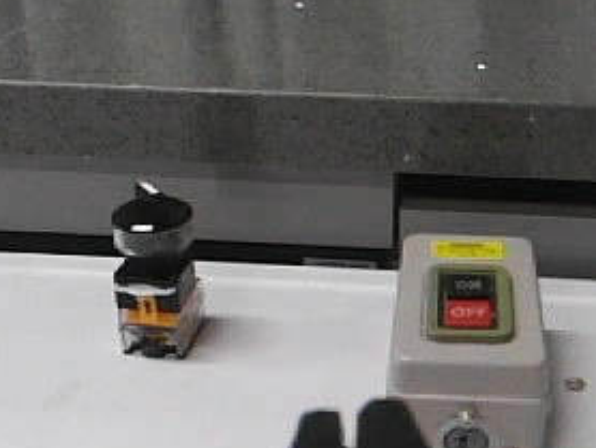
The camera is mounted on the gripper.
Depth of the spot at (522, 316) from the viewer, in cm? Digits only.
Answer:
40
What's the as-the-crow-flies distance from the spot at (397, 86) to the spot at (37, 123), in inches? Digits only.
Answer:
7
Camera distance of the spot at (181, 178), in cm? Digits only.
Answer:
54
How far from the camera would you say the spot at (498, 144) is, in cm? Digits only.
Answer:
49
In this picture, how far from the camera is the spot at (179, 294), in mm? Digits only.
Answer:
462
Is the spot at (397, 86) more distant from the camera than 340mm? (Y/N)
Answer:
Y
